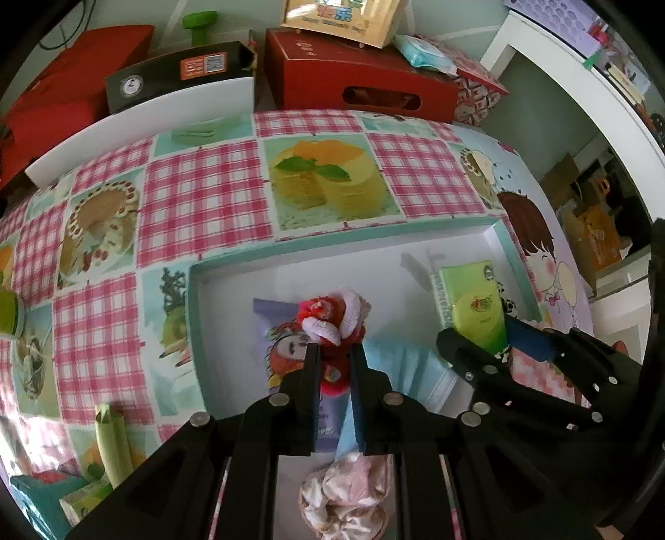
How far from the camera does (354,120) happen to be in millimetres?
266

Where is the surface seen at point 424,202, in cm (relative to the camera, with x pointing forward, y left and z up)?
(24.1, -9.6, 8.6)

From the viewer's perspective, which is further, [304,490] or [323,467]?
[323,467]

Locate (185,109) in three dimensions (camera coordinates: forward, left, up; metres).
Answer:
(0.223, 0.183, 0.220)

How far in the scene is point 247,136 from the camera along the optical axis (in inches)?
8.88

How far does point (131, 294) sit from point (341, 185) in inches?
8.24

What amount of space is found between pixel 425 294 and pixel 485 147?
309 mm

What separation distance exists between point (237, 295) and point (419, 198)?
19.8 cm

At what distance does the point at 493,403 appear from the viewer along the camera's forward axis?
90 mm

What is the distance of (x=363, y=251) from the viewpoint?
0.20 m

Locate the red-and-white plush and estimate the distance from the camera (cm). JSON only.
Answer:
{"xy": [333, 320], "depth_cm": 11.0}

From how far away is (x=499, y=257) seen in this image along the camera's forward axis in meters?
0.23

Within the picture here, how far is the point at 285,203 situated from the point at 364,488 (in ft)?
0.71

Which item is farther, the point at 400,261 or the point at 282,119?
the point at 282,119

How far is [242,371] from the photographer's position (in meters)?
0.16

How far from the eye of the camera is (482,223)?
222mm

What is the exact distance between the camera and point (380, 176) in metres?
0.24

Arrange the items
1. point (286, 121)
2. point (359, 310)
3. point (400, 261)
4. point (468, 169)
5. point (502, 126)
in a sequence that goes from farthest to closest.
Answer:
point (502, 126) → point (468, 169) → point (286, 121) → point (400, 261) → point (359, 310)
